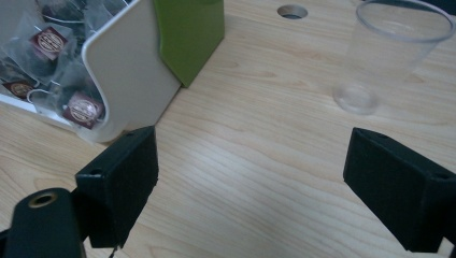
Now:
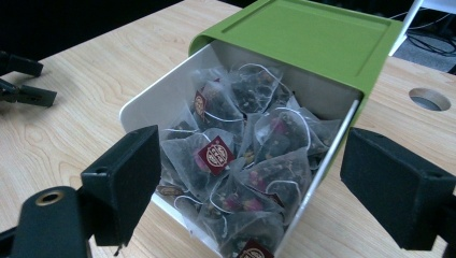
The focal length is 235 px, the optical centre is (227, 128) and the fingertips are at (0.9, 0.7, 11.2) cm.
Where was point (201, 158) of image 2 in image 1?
[33, 44]
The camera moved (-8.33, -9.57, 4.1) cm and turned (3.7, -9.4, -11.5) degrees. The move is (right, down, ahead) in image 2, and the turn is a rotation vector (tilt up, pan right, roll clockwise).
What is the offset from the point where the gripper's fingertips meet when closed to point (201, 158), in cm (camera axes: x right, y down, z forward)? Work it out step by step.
Same point in image 1: (33, 44)
Lens distortion: small
With the camera's turn undone = (33, 44) rotated by (-3.7, 9.4, 11.5) degrees = (110, 40)
Shift in y = 40 - 158 = -118 px
Pixels from centre = 40 - 128 = -88 px
Depth = (focal length * move down - pixels from centre * move ahead) / shift = (235 * (-9.57) - (-88) * 4.1) / (-118) = (-2248.95 - (-360.8)) / (-118) = -1888.15 / (-118) = 16.0 cm
Right of the camera = (x - centre x) * depth / focal length = (201 - 227) * 16.0 / 235 = -1.8 cm
Down from the camera = (y - centre y) * depth / focal length = (158 - 128) * 16.0 / 235 = 2.0 cm
Offset = (right, down, depth) - fingertips = (-1.8, 2.0, 16.0) - (0.9, 0.7, 11.2) = (-2.7, 1.3, 4.8) cm
If I closed now, would that point be between the fingertips? no
